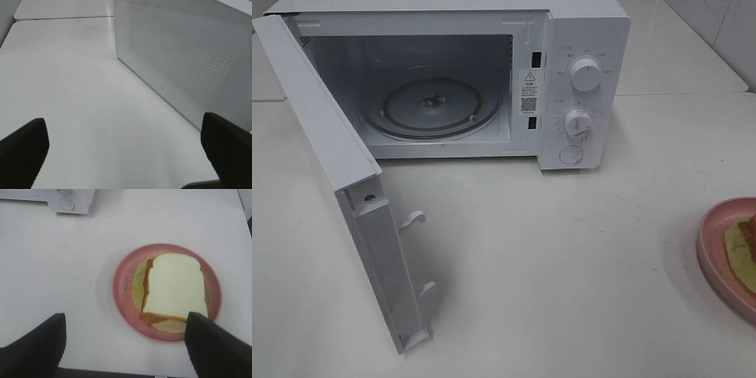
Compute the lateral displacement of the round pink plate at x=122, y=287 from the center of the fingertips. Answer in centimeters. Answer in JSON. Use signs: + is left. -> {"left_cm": 0.2}
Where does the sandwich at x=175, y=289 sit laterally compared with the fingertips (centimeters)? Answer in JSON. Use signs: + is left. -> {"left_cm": -9.2}
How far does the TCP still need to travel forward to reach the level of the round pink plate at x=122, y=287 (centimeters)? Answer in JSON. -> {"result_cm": 26.5}
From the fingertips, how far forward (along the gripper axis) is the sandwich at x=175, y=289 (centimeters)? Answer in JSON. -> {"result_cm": 21.6}
